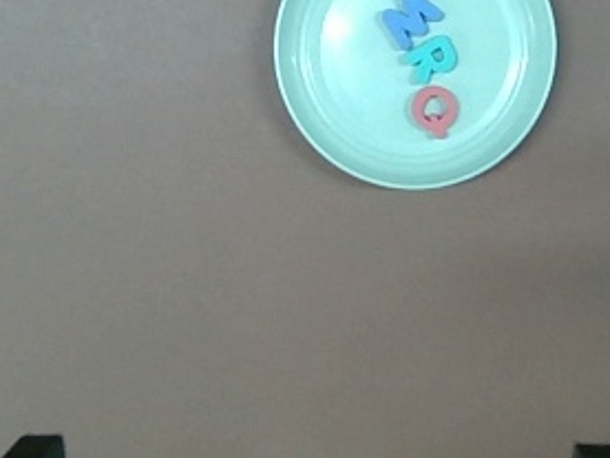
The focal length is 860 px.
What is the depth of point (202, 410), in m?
0.663
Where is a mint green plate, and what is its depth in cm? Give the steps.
Location: (354, 80)
Edge pixels: (275, 47), (555, 47)
Apparent size = 555 - 275 = 280 px
Physical size ≈ 19.9 cm
Depth = focal length × physical size / apparent size = 860 × 19.9 / 280 = 61.1 cm
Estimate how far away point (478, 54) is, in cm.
62.4
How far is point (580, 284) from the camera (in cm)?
65.0
